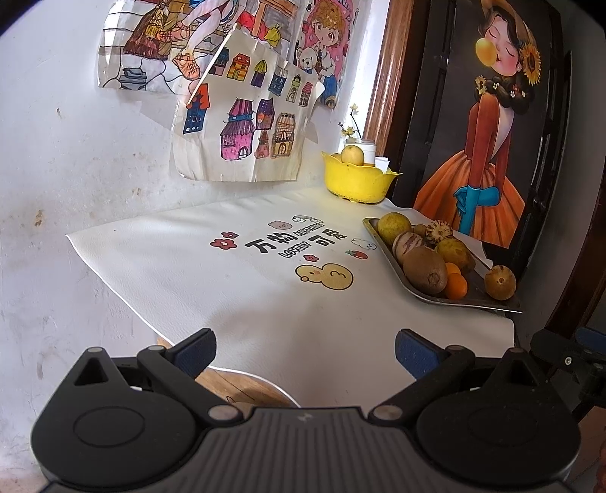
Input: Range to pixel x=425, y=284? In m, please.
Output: 0.290 metres from the camera.
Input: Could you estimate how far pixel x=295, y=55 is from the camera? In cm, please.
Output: That's 47.0 centimetres.
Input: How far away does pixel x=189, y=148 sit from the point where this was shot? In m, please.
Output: 0.366 metres from the camera.
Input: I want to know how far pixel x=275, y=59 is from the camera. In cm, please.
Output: Pixel x=275, y=59 sits about 41.6 centimetres away.
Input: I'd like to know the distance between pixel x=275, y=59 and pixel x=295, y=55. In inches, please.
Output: Around 3.4 inches.
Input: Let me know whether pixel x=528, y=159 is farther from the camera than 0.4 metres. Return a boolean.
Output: True
